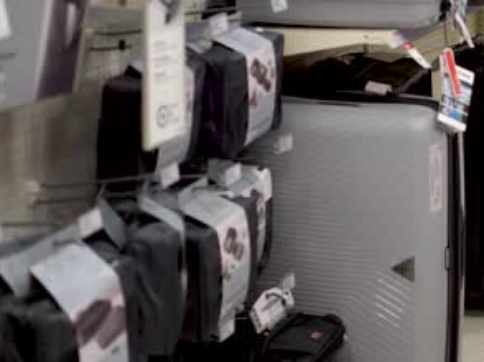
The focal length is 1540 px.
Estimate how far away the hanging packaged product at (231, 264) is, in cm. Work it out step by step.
Endpoints: (186, 189), (227, 338)
Actual size ≈ 28.4 cm
Size in the image = √((227 − 186)² + (338 − 189)²) = 155 px
Depth = focal length × actual size / size in the image = 1540 × 28.4 / 155 = 282.2 cm
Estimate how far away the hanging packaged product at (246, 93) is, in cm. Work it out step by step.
Endpoints: (239, 26), (234, 158)
Actual size ≈ 25.3 cm
Size in the image = √((239 − 234)² + (158 − 26)²) = 132 px
Depth = focal length × actual size / size in the image = 1540 × 25.3 / 132 = 295.2 cm
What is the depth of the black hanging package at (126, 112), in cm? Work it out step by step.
Endpoints: (131, 64), (131, 190)
Actual size ≈ 22.8 cm
Size in the image = 190 − 64 = 126 px
Depth = focal length × actual size / size in the image = 1540 × 22.8 / 126 = 278.7 cm
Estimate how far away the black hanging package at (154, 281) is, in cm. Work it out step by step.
Endpoints: (149, 222), (171, 354)
Actual size ≈ 22.4 cm
Size in the image = √((171 − 149)² + (354 − 222)²) = 134 px
Depth = focal length × actual size / size in the image = 1540 × 22.4 / 134 = 257.4 cm
